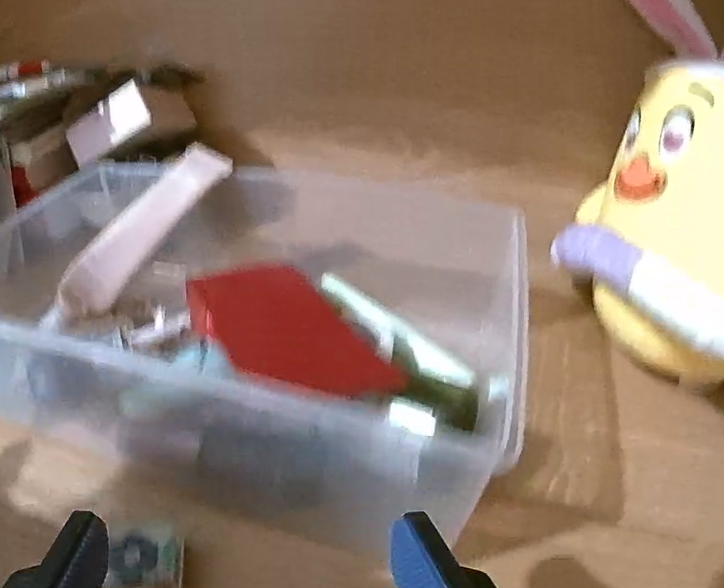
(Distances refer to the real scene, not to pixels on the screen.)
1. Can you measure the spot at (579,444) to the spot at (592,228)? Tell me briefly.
Approximately 10.6cm.
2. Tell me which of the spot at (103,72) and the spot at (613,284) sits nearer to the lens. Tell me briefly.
The spot at (613,284) is nearer the lens.
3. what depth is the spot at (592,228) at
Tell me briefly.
24.4cm, roughly.
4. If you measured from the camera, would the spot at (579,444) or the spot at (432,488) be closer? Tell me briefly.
That's the spot at (432,488).
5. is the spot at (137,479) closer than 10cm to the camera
No
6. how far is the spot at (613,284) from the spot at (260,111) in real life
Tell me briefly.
27.7cm or so.
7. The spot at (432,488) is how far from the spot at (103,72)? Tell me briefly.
That's roughly 40.8cm.
